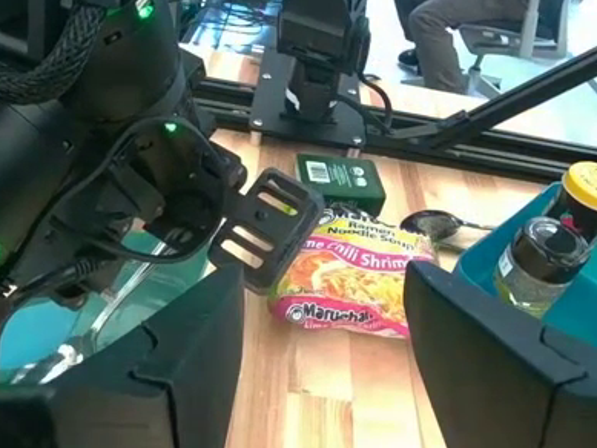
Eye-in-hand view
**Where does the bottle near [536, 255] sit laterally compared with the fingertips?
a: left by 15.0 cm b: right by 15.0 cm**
b

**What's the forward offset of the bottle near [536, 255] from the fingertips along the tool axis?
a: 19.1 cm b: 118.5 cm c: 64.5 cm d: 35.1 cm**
a

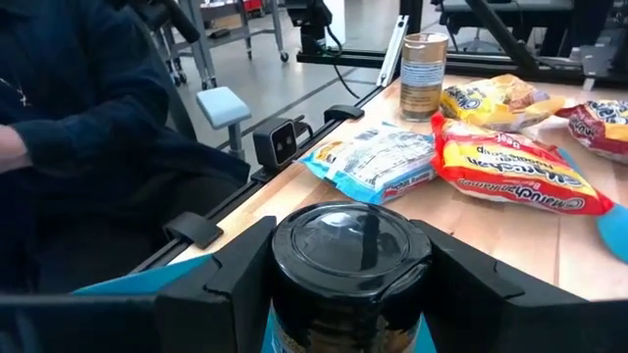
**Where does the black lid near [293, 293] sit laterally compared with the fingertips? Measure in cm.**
left by 1.5 cm

